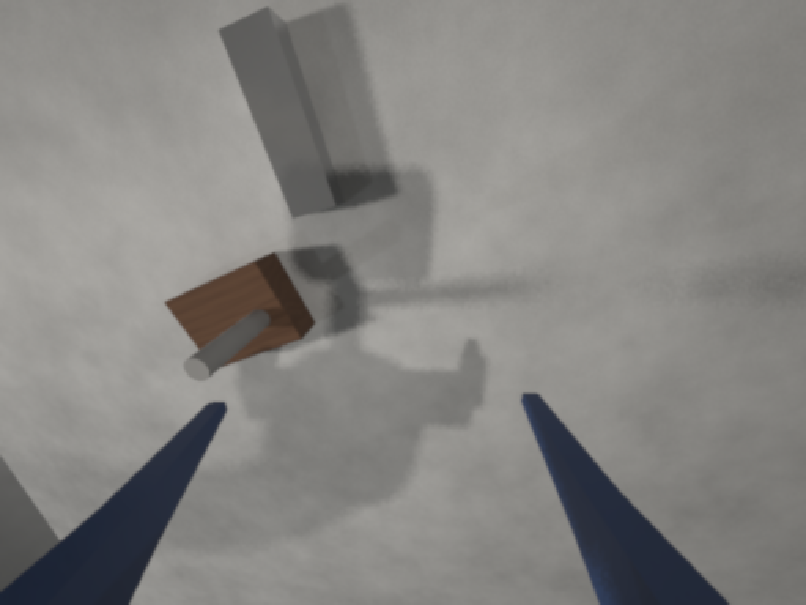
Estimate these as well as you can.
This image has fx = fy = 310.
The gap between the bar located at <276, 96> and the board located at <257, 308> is 1 inch.
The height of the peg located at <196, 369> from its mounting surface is 2 inches.
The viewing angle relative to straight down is 24°.
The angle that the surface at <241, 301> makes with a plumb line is 90°.
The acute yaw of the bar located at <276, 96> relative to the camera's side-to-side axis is 74°.
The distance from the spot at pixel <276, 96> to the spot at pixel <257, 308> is 4 inches.
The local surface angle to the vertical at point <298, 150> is 90°.
